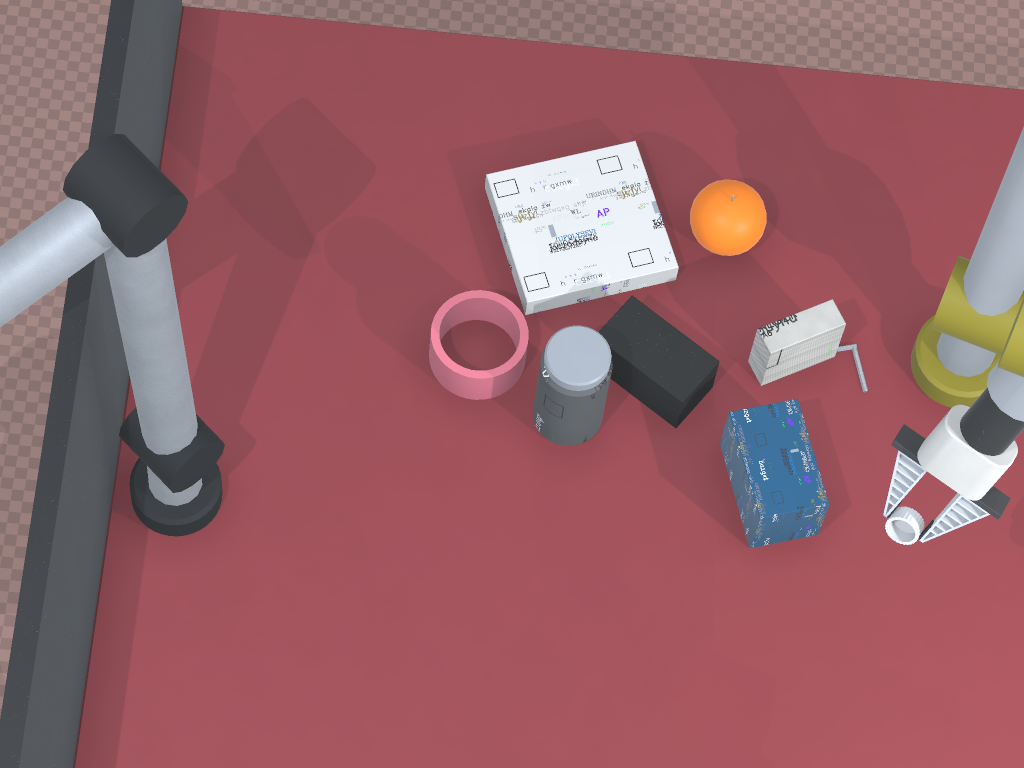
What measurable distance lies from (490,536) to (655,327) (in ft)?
0.82

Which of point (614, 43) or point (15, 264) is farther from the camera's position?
point (614, 43)

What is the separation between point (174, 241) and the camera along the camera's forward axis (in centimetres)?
318.0

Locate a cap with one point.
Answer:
(905,525)

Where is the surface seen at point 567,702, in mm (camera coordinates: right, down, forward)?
(50, 289, 3007)

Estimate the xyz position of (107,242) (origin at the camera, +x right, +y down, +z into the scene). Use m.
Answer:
(-0.305, -0.107, 2.498)

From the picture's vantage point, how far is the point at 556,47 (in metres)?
3.29

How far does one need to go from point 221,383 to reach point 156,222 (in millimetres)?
645

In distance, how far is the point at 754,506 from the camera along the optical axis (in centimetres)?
302.5

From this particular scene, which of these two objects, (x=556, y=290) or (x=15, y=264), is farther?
(x=556, y=290)

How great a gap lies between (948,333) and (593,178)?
0.39m

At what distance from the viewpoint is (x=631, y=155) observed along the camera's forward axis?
3216mm

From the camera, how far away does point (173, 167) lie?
321.4 cm

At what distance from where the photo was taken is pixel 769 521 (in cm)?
302.6

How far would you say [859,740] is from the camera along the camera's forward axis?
9.866ft

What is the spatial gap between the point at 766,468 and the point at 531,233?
1.111ft

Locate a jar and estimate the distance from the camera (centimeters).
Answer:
(572, 385), 299.2 centimeters

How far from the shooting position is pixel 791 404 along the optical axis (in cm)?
306.3
